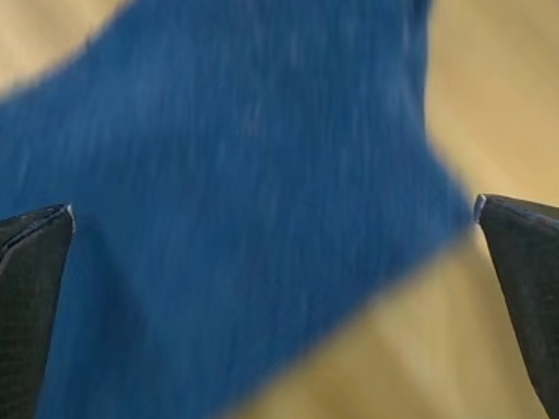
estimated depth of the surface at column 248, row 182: 4.7 inches
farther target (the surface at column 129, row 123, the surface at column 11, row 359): the surface at column 129, row 123
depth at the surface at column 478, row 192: 5.2 inches
